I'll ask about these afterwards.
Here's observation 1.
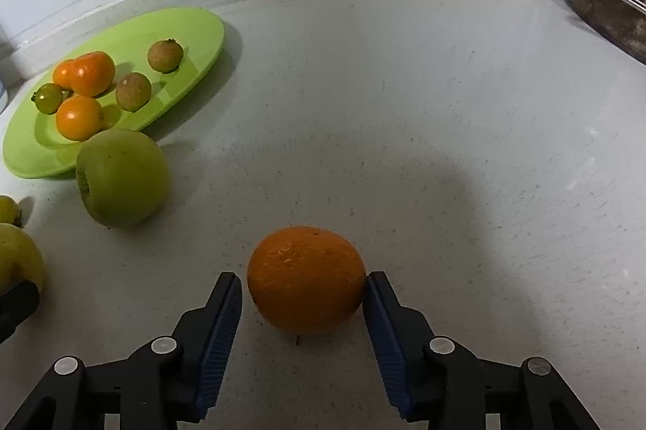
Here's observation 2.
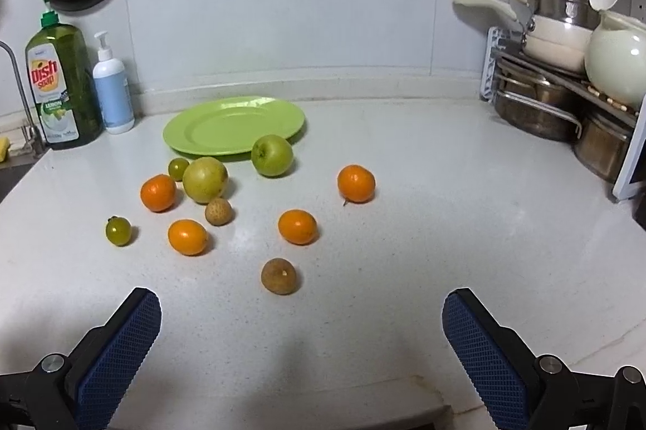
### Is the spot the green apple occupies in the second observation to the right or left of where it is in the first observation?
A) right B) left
A)

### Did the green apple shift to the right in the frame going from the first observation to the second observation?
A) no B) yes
B)

